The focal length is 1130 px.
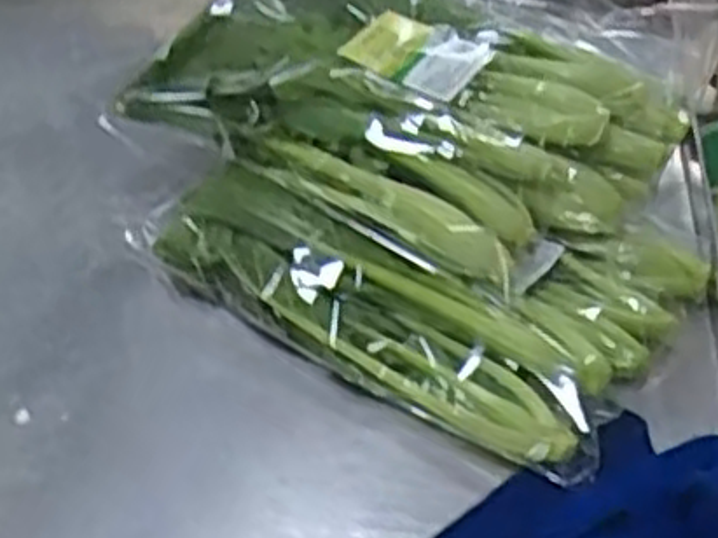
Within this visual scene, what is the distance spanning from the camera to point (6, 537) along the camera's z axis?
637mm

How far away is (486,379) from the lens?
0.655 m

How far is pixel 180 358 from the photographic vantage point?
724 millimetres

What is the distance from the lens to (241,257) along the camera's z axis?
745mm

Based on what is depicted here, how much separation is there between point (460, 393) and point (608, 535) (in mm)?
125

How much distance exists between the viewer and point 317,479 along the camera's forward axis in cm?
64.4

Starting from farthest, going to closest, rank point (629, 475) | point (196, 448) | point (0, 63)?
point (0, 63)
point (196, 448)
point (629, 475)

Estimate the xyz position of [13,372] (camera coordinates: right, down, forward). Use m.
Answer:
(-0.221, 0.066, 0.724)

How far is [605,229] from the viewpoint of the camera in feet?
2.394

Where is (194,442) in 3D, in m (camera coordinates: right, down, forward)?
(-0.097, 0.102, 0.669)

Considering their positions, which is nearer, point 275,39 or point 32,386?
point 32,386

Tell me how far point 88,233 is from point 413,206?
248 mm

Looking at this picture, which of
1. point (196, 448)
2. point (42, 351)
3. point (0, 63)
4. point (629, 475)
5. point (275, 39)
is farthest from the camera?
point (0, 63)

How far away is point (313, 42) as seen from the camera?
0.799m

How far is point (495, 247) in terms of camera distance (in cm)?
70.0

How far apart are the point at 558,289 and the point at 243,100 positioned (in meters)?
0.255

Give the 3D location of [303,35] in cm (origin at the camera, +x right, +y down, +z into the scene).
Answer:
(-4.0, -16.7, 80.2)

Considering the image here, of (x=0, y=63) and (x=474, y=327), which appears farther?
(x=0, y=63)

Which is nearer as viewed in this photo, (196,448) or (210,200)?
(196,448)

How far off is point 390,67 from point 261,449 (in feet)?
0.884

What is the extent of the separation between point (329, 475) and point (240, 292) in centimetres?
14.9

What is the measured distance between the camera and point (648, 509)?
1.857 feet

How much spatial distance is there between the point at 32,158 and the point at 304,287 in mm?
298
